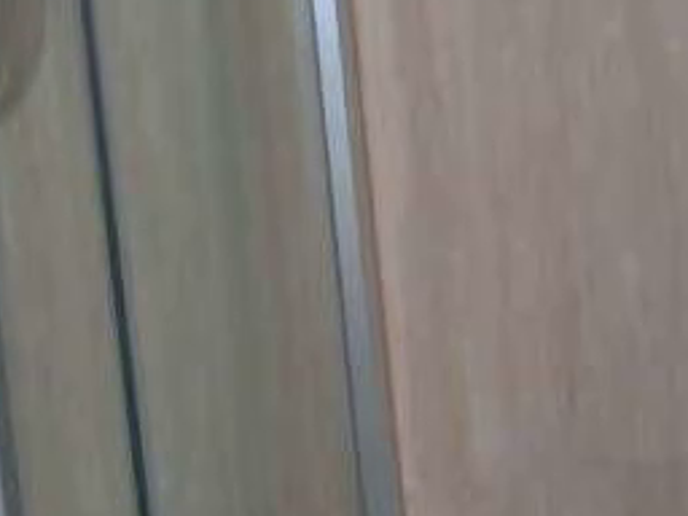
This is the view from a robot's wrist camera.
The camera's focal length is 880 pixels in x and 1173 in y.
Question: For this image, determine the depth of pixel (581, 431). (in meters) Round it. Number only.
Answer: 0.81

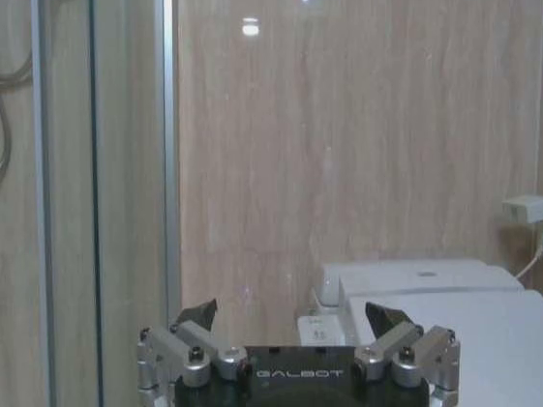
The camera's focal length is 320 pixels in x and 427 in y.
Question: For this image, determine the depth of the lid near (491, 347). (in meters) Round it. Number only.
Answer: 0.51

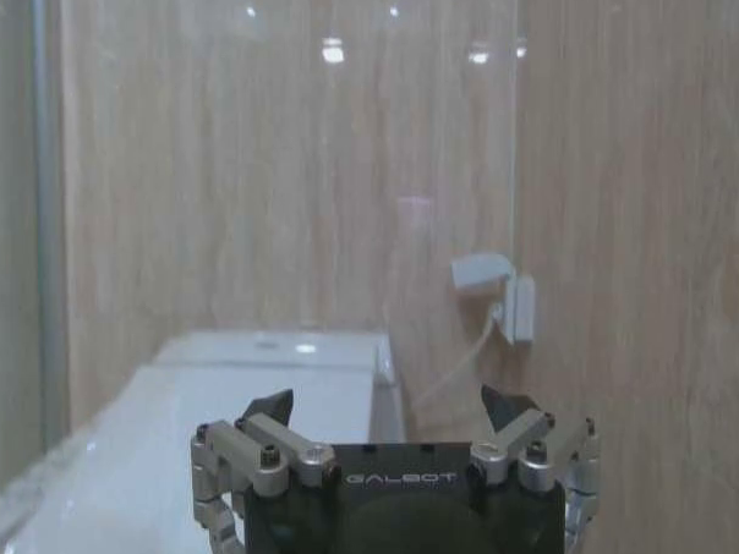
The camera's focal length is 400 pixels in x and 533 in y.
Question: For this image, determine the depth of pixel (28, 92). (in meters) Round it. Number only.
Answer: 0.92

